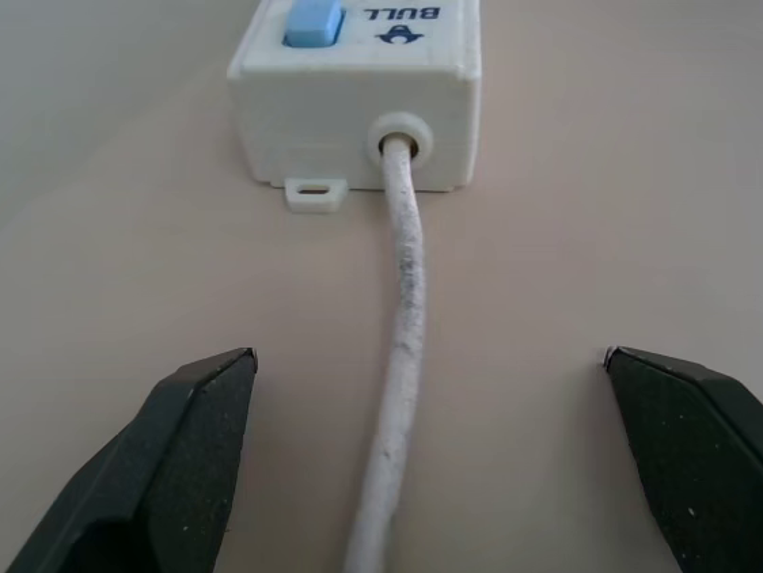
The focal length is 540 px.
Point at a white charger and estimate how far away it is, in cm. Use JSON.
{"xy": [329, 75], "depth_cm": 10.8}
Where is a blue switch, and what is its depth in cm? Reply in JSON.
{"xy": [314, 23], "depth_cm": 11.0}
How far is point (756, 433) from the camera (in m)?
0.064
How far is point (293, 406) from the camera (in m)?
0.096
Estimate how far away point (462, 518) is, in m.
0.086
